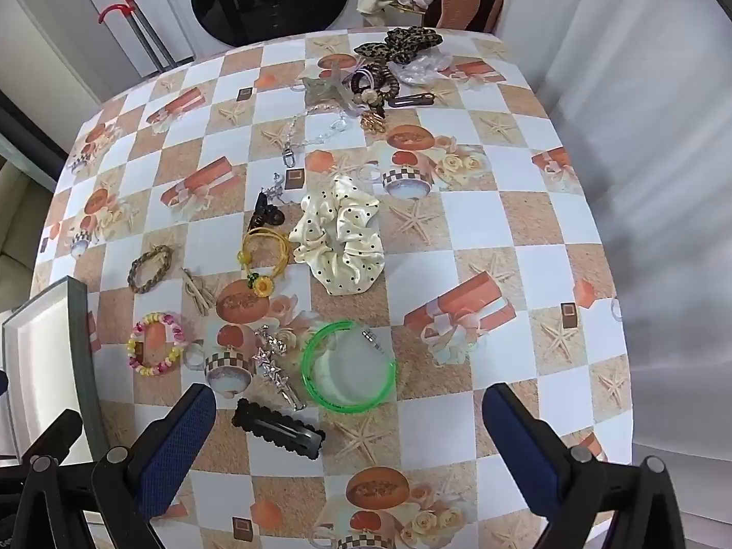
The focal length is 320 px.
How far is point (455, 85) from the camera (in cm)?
33.5
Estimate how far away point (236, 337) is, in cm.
27.4
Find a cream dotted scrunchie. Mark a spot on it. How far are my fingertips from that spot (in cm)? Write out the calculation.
Where the fingertips would meet: pixel (350, 384), depth ≈ 12.9 cm
Cream dotted scrunchie: pixel (345, 265), depth ≈ 26.6 cm
Forward = object depth - fingertip depth = 26.6 - 12.9 = 13.7 cm
Right of the fingertips ≈ -0.3 cm
Down from the fingertips ≈ -6.4 cm
Distance = √(forward² + right² + down²) = √(13.7² + (-0.3)² + (-6.4)²) = 15.1 cm
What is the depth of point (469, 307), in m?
0.269
